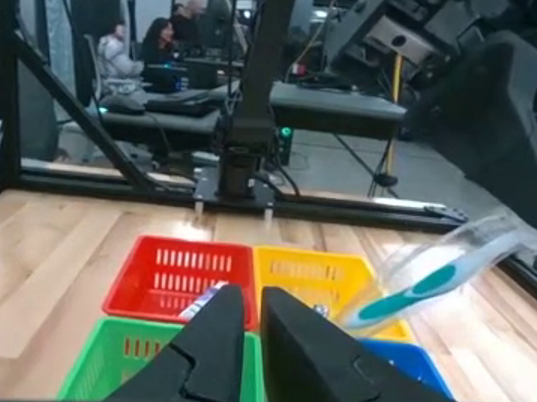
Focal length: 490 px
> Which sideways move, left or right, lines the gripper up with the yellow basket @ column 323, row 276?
right
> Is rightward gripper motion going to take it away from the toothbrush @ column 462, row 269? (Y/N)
N
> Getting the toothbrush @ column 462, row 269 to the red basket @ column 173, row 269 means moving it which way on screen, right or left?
left
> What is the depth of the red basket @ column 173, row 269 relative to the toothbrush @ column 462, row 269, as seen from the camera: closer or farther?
farther
